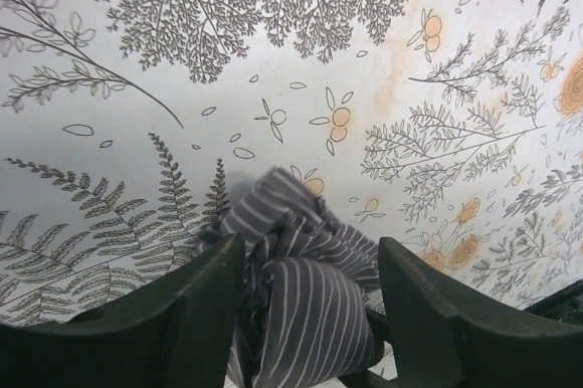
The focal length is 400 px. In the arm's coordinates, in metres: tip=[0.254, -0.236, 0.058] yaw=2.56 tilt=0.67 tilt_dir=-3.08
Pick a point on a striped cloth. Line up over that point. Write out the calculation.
Striped cloth: pixel (303, 332)
Spot straight below the gripper: (278, 215)
Offset right in the image ~ -0.005 m (measured parallel to the ground, though from here the point appears right of the landing spot)
Offset up in the image ~ -0.039 m
Image right, in the arm's axes = (cos(yaw), sin(yaw)) = (cos(2.56), sin(2.56)) = (-0.836, 0.549)
Image up, in the arm's axes = (-sin(yaw), cos(yaw)) = (-0.549, -0.836)
Move = offset right * image right + offset up * image up = -0.005 * (-0.836, 0.549) + (-0.039) * (-0.549, -0.836) = (0.026, 0.030) m
New position = tip + move = (0.254, -0.236) + (0.026, 0.030) = (0.280, -0.206) m
Distance to move = sqrt(0.026**2 + 0.030**2) = 0.040 m
Lined up before the move (within 0.02 m)? 0.040 >= 0.02, so no
